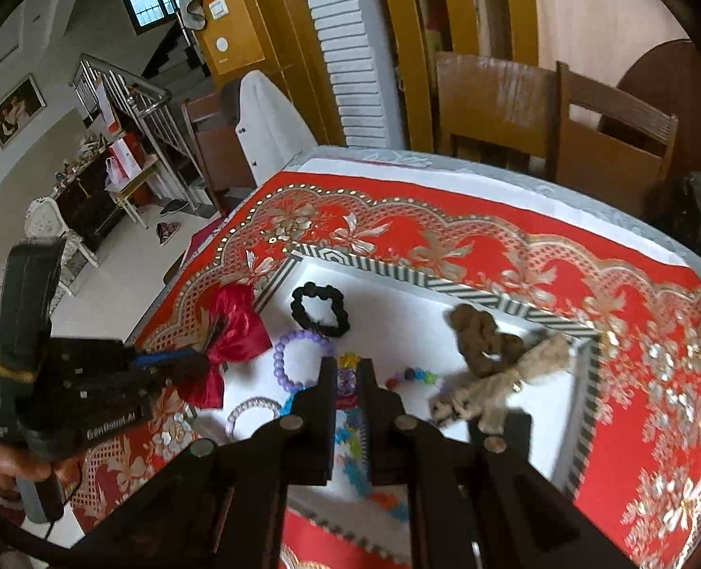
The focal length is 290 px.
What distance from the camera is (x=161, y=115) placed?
1.512 meters

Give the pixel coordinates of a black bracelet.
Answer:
(319, 309)

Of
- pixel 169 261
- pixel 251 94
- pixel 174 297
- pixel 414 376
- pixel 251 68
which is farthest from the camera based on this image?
pixel 169 261

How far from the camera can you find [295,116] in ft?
2.598

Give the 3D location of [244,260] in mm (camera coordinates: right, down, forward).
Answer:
(-147, -34, 381)

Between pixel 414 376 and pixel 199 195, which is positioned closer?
pixel 414 376

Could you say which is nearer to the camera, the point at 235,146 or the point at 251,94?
the point at 251,94

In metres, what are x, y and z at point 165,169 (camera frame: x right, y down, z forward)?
(-1.557, -0.994, 1.937)

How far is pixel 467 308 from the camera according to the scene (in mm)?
246

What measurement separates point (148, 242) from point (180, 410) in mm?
2320

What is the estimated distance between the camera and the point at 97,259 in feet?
6.976

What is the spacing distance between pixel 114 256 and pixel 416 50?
2830mm

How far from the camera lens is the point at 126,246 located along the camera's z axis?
2.068m

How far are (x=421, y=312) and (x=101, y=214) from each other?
3.559 meters

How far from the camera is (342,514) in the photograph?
0.581ft

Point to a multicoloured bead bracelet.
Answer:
(348, 380)

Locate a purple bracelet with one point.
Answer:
(289, 354)

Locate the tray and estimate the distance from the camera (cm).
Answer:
[449, 291], 25.9 cm

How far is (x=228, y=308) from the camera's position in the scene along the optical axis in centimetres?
21.2

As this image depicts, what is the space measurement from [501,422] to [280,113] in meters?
0.904

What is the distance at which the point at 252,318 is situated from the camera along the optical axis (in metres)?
0.207
